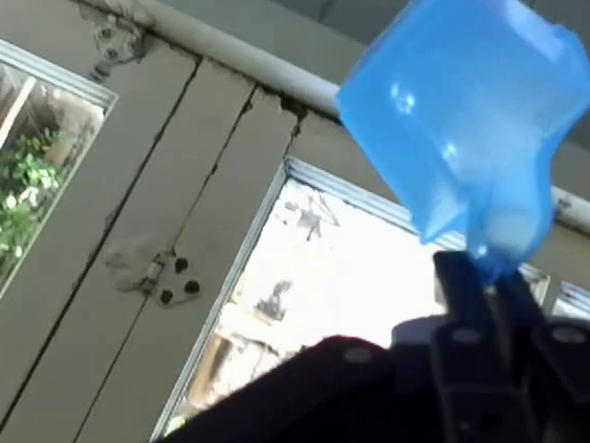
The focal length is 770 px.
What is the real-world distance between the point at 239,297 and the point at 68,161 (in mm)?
174

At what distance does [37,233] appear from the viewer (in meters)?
0.586

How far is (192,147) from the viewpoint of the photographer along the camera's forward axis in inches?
24.40

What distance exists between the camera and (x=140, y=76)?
0.630 meters

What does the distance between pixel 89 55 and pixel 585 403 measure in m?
0.586

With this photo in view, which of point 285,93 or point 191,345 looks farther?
point 285,93

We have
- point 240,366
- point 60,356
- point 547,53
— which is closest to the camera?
point 547,53

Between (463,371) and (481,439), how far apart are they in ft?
0.076

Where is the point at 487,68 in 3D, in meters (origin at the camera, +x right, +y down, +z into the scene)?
(0.039, -0.031, 0.153)

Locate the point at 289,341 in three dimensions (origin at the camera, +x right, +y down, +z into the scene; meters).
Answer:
(-0.004, 0.096, 0.619)

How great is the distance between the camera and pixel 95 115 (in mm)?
634

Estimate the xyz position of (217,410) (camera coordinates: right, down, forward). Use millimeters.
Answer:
(-11, 26, 107)

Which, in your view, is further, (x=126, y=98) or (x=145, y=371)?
(x=126, y=98)

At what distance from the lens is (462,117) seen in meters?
0.152

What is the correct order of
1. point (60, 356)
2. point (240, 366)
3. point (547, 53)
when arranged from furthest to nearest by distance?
point (240, 366)
point (60, 356)
point (547, 53)

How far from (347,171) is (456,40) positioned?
476 mm

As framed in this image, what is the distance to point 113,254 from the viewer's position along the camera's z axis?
1.930 feet

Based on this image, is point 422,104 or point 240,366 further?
point 240,366

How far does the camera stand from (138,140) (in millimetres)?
615

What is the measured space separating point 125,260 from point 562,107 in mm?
478

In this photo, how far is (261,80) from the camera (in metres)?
0.632

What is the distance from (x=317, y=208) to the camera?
0.648 m

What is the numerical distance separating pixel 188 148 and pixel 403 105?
0.476 metres
